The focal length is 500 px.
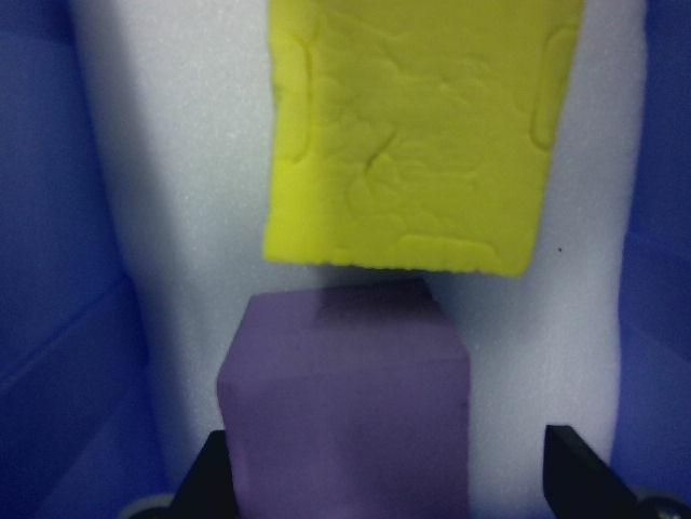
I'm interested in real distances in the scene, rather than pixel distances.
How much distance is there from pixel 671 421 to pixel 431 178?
0.416ft

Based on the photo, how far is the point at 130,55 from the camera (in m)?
0.15

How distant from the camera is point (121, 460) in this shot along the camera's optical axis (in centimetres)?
15.5

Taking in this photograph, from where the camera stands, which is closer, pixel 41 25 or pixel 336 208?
pixel 336 208

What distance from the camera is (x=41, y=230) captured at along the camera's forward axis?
0.13 metres

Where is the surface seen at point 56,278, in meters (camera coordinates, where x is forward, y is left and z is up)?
(0.130, 0.077, -0.005)

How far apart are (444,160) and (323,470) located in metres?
0.08

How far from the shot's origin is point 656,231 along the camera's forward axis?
15.7cm

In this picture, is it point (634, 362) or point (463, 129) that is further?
point (634, 362)

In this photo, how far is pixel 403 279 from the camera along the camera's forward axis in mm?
173

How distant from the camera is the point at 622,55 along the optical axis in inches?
6.09

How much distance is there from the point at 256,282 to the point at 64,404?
0.219 ft

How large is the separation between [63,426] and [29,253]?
4.5 centimetres

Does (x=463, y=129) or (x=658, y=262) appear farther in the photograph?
(x=658, y=262)

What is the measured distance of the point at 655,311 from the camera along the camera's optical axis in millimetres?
161

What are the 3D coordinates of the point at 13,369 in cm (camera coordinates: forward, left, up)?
(11.2, 7.5, -2.4)

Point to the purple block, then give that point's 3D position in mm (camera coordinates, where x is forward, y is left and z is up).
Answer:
[346,406], at (116, 1, -34)

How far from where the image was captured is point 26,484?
0.11 metres
